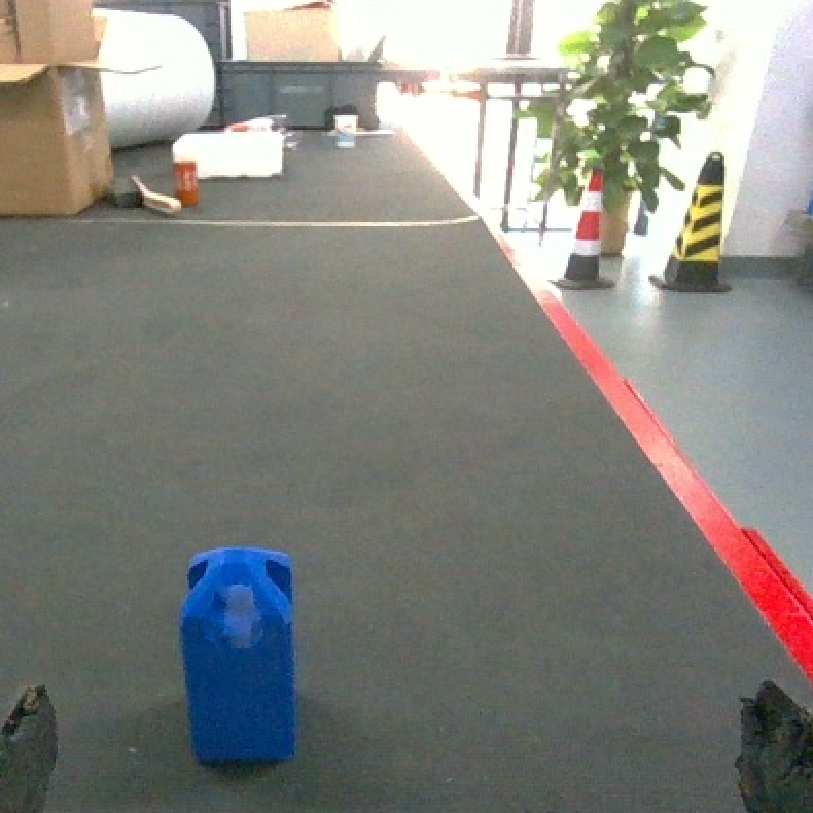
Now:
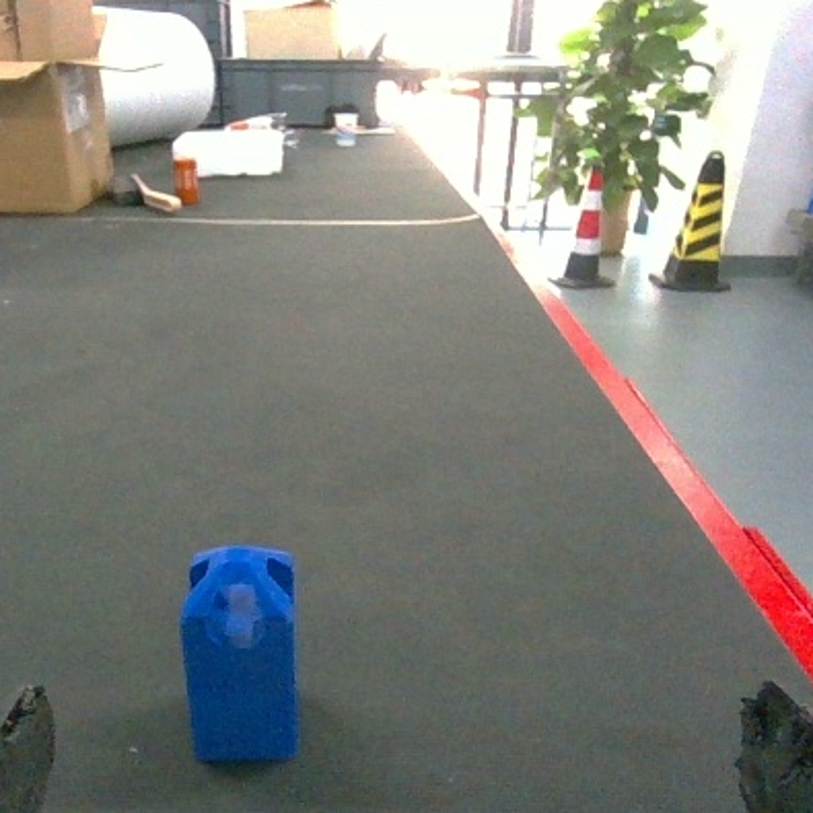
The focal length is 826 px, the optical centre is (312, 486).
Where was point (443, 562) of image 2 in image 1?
[442, 563]
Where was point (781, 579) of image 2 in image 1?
[779, 579]
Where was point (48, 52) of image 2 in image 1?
[48, 54]
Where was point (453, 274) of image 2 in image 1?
[453, 276]
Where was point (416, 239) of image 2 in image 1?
[416, 241]
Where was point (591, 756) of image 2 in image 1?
[590, 756]
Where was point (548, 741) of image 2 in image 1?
[546, 741]
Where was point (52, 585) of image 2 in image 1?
[52, 586]
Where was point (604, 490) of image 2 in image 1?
[603, 491]
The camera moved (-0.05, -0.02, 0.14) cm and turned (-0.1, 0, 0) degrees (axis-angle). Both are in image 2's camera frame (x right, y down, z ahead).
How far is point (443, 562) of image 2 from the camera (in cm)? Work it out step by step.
Same point in image 1: (442, 563)
Lens distortion: small
Corrected for the turn = (442, 563) rotated by (0.1, 0, 0) degrees = (442, 562)
Disparity in x = 442 - 443 = -1 px, too small to triangulate
Depth ≈ 51.1 cm
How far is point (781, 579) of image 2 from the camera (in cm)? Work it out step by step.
Same point in image 1: (779, 579)
Lens distortion: small
Corrected for the turn = (779, 579) rotated by (0.1, 0, 0) degrees = (779, 578)
Disparity in x = 779 - 781 = -2 px, too small to triangulate
Depth ≈ 45.4 cm
